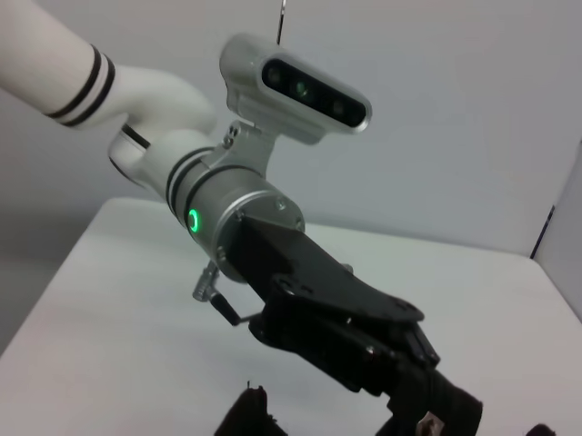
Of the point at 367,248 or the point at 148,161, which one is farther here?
the point at 367,248

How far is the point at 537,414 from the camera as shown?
50.0cm

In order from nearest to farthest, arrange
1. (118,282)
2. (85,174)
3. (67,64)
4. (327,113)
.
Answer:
1. (327,113)
2. (67,64)
3. (118,282)
4. (85,174)

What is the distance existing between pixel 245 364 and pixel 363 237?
0.304m

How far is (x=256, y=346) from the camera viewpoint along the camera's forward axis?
521mm

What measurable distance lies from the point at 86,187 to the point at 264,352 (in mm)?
388

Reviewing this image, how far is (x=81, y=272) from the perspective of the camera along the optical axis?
1.884 ft

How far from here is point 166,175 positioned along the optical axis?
1.057ft

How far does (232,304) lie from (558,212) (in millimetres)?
453

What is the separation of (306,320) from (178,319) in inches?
13.57

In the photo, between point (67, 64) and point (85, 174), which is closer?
point (67, 64)

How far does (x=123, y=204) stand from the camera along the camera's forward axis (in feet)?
2.345

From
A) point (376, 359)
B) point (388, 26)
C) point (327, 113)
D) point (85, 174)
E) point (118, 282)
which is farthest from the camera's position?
point (85, 174)

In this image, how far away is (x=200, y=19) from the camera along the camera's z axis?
2.117 feet

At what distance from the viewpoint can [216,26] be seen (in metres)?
0.649

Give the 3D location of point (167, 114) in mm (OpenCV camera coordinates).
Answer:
(-85, -69, 361)

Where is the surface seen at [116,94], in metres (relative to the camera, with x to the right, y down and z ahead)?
(-0.109, -0.076, 0.336)

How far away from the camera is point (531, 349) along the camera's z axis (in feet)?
1.926

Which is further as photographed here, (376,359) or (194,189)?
(194,189)

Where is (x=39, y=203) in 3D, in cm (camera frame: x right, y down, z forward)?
(-35.5, -2.2, 76.7)

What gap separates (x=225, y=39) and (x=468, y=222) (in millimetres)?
408

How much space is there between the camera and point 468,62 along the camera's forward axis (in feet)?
2.180

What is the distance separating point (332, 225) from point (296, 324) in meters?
0.562
